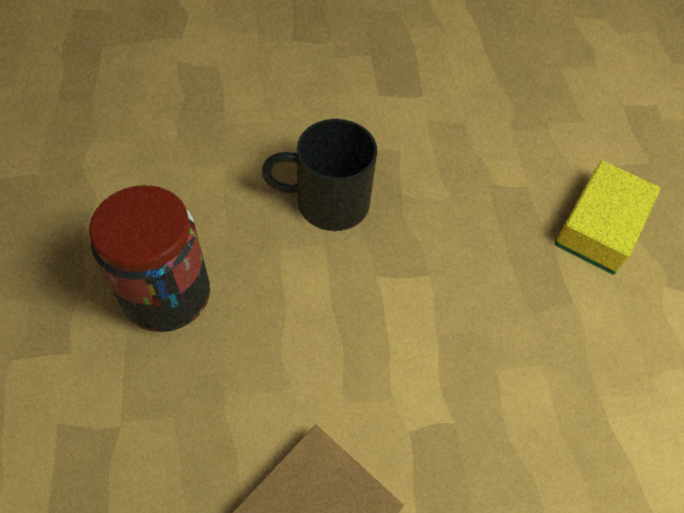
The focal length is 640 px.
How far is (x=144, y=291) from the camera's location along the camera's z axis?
1.777 feet

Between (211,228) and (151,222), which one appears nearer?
(151,222)

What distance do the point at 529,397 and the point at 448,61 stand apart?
0.457 m

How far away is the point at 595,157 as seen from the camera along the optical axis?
0.763m

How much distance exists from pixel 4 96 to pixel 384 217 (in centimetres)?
48.0

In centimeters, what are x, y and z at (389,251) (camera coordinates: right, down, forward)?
(5.0, -0.5, 67.8)

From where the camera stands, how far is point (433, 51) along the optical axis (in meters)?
0.847

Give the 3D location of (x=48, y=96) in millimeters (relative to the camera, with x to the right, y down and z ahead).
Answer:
(-354, -193, 772)

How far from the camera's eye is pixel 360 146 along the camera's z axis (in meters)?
0.673

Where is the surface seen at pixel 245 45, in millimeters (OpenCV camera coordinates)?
(-126, -276, 836)

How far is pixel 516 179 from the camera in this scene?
2.426 ft

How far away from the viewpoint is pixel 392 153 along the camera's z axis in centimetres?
75.1

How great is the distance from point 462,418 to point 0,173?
557mm

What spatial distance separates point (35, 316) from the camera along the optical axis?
0.619 meters

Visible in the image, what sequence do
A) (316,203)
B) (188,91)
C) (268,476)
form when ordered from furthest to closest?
(188,91) → (316,203) → (268,476)

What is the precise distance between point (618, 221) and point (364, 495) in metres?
0.381

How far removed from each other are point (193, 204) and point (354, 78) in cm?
27.1

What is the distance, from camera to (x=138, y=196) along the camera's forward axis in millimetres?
545

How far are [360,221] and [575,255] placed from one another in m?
0.233

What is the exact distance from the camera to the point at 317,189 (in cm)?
63.4

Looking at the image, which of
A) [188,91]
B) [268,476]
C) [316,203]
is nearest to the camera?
[268,476]

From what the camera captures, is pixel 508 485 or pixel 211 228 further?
pixel 211 228
